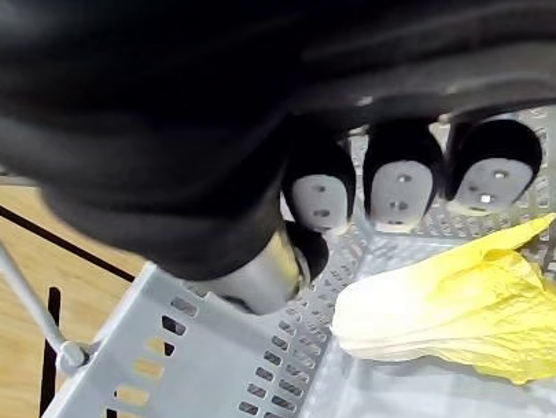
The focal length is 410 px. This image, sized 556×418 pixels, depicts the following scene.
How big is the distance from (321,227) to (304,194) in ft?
0.045

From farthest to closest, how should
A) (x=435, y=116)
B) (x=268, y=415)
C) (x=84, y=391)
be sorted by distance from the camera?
(x=268, y=415)
(x=84, y=391)
(x=435, y=116)

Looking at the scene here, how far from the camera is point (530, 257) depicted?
0.272m

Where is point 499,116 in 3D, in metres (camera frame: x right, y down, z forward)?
(0.051, -0.021, 0.093)

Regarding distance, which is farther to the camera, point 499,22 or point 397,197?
point 397,197

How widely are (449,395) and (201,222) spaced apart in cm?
27.7

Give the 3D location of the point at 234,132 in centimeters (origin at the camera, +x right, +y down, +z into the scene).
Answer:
(-0.6, -1.1, 6.3)

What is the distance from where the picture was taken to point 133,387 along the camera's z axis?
222 mm

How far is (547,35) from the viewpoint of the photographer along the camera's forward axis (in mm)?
50

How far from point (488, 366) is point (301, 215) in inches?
9.19

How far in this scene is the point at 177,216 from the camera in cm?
7.1

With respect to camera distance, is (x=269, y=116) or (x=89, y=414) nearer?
(x=269, y=116)

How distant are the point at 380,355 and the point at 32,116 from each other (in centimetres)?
29.1

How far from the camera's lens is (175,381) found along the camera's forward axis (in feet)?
0.792

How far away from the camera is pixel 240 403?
0.929ft

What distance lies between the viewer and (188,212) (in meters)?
0.071

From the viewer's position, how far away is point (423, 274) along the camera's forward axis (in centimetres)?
29.0

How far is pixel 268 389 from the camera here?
30.4 centimetres

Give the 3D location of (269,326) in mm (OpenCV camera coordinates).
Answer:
(-6, 86, 300)

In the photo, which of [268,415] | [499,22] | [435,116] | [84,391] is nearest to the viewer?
[499,22]

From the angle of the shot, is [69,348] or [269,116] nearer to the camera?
[269,116]

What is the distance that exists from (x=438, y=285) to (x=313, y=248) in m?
0.206

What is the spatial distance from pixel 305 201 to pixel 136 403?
184 millimetres
